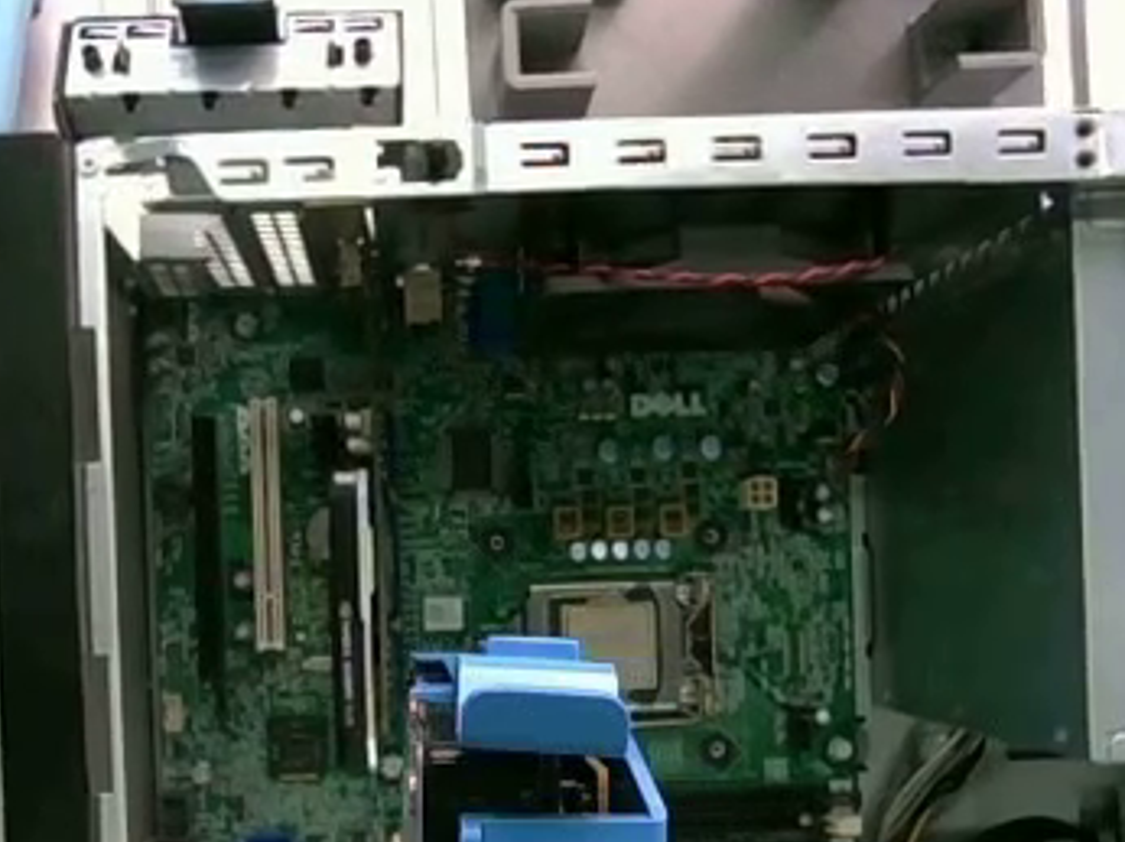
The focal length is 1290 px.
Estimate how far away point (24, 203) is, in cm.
29.0
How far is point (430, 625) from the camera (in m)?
0.45
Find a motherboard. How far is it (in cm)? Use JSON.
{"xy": [382, 486], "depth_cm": 39.0}
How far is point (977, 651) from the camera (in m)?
0.37
